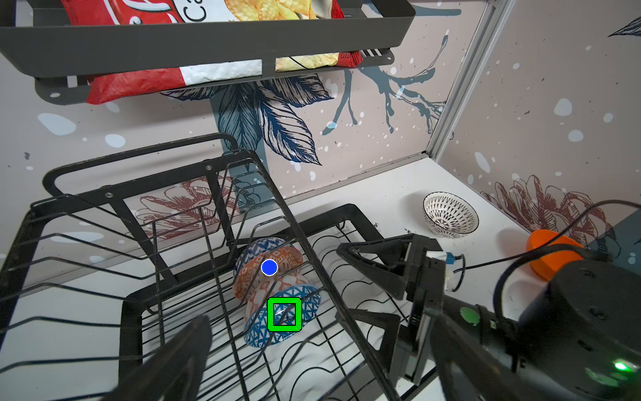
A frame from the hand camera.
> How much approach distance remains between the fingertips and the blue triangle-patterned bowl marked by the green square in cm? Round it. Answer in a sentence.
It's 14 cm.
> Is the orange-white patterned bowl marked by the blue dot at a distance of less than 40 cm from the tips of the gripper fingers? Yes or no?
Yes.
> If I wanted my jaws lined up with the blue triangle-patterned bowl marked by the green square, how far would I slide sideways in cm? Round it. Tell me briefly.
Around 4 cm left.
